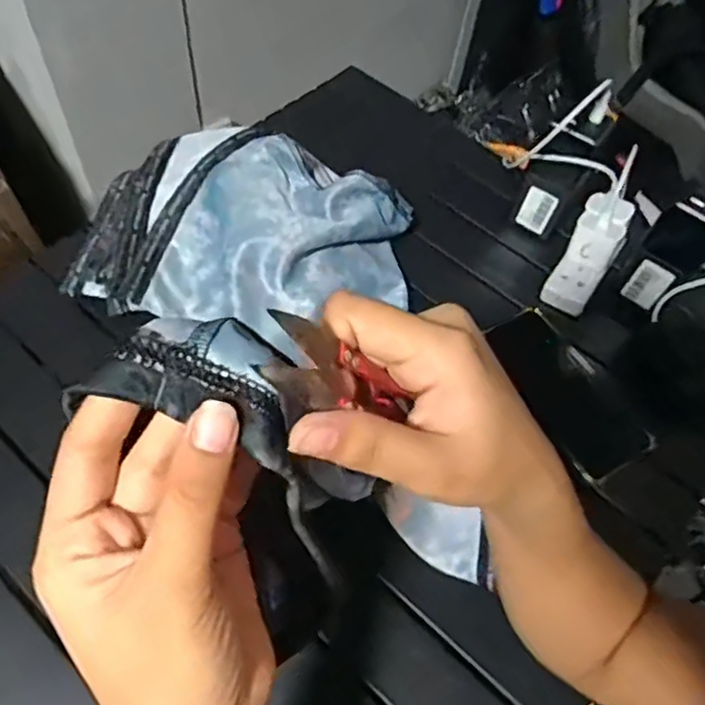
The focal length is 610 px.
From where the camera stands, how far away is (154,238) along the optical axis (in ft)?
1.728

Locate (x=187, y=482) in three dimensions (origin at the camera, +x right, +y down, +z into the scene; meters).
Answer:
(-0.047, 0.037, 0.176)

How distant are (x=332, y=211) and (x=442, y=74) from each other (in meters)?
0.804

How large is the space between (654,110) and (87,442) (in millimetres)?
1145

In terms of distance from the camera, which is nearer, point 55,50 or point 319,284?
point 319,284

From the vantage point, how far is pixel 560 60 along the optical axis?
1187 millimetres

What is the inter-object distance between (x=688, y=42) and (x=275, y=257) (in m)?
0.994

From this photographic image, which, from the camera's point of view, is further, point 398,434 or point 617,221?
point 617,221

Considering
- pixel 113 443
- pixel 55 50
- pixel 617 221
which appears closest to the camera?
pixel 113 443

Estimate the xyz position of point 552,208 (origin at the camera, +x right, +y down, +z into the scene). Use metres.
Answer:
(0.200, -0.144, 0.611)

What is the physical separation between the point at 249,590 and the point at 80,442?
0.271 ft

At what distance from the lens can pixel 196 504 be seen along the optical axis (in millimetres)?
176

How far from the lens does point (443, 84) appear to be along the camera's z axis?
1219mm

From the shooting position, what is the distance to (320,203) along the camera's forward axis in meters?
0.545

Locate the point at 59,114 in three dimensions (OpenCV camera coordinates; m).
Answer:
(-0.346, -0.281, 0.721)

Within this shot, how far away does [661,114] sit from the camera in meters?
1.050

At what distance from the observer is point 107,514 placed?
7.43 inches

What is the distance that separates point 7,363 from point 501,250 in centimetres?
48.7

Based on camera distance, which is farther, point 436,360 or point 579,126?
point 579,126

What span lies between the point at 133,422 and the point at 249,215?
1.162 feet

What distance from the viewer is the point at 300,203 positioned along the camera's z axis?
0.559 metres

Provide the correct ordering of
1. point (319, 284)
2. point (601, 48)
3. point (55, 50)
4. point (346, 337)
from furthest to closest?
1. point (601, 48)
2. point (55, 50)
3. point (319, 284)
4. point (346, 337)

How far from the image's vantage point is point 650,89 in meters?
1.035
